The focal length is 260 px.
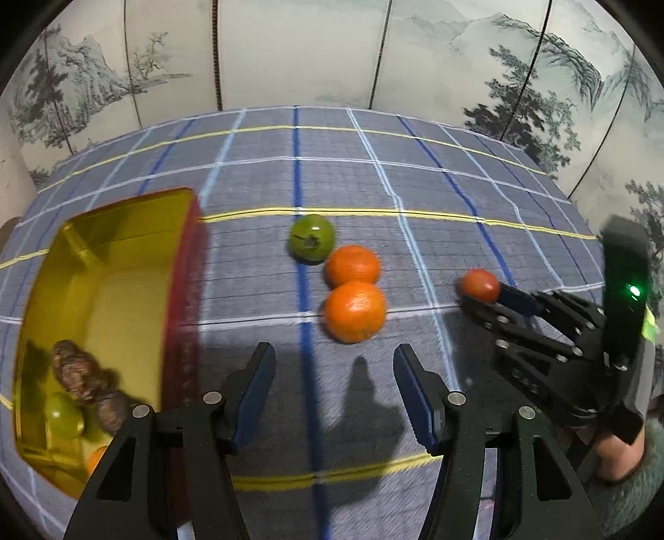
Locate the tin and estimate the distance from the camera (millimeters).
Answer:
(125, 291), 168 millimeters

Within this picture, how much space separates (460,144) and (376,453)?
20.43 inches

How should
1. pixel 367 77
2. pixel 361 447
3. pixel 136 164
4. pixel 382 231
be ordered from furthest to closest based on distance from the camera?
1. pixel 367 77
2. pixel 136 164
3. pixel 382 231
4. pixel 361 447

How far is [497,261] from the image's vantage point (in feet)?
0.762

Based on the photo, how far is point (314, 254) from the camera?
0.618ft

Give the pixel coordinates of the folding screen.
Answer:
(291, 50)

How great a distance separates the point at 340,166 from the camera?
0.292m

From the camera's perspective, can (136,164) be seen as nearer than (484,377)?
No

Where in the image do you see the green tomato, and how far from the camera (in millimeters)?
[311, 238], 182 millimeters

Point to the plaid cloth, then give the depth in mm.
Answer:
[415, 187], 285 mm

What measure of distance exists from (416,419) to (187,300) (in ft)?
0.474

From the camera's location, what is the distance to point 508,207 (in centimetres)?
30.0

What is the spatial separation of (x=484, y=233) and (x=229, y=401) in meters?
0.295

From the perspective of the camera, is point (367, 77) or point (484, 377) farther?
point (367, 77)

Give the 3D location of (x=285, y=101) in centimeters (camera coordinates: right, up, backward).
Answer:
(-15.0, 57.2, -65.8)

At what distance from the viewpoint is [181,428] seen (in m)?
0.062

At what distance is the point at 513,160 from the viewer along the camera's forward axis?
43.5cm

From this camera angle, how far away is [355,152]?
1.044ft

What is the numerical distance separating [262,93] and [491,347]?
85.4 centimetres

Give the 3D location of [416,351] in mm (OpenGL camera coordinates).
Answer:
(61, -51, -172)

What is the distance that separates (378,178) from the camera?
28.5cm
